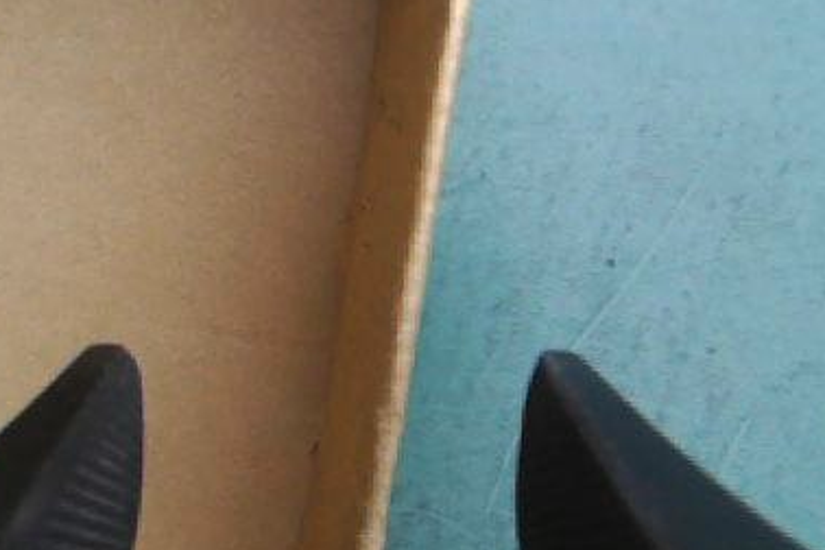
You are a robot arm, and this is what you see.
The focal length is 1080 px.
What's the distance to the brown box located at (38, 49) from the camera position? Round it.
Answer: 26 centimetres.
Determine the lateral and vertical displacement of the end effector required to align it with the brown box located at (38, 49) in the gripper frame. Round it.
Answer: Left: 7 centimetres; up: 0 centimetres.
